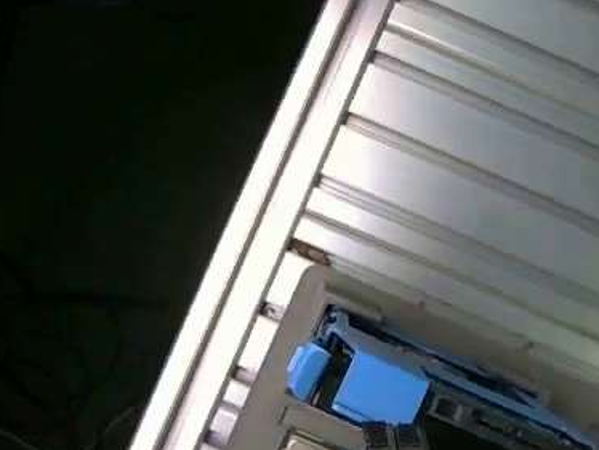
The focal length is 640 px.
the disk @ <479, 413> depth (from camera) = 20.5 cm
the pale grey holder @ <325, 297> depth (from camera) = 34.8 cm
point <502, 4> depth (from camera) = 35.9 cm
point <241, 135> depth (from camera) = 119.6 cm
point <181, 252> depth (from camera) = 119.6 cm
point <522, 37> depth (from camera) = 35.7 cm
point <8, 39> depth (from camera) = 121.6 cm
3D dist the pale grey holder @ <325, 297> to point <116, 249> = 92.6 cm
